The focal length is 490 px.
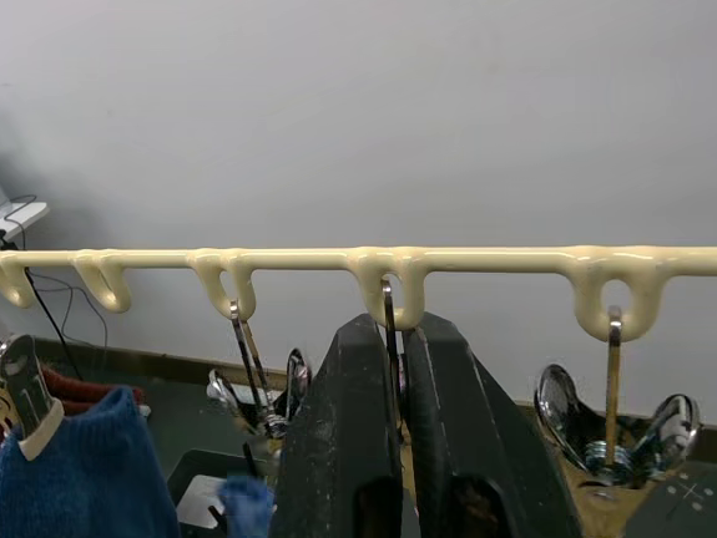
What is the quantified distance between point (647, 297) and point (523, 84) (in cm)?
68.0

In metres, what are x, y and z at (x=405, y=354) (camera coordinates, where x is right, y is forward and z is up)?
(0.009, 0.090, -0.016)

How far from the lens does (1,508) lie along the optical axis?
0.153 m

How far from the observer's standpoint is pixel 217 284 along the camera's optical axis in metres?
0.125

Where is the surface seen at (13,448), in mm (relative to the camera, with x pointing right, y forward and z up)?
(-115, 158, -60)

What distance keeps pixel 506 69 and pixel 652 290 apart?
0.678m

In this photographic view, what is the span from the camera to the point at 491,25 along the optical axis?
0.672 metres

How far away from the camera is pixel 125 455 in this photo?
0.642 feet

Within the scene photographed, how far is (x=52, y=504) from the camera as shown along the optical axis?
0.168 metres

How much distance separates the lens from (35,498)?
0.534 feet

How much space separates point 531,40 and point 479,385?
71.4 cm

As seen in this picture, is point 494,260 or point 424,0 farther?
point 424,0

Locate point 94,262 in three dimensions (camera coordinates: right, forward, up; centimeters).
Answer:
(-7.2, 13.1, 0.2)

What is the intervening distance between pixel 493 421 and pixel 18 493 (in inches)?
6.67

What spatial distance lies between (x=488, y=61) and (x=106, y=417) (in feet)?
2.238

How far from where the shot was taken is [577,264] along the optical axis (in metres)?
0.100

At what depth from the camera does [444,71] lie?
72.0 centimetres

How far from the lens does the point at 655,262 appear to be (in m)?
0.097

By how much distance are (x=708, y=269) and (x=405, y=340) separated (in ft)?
0.199
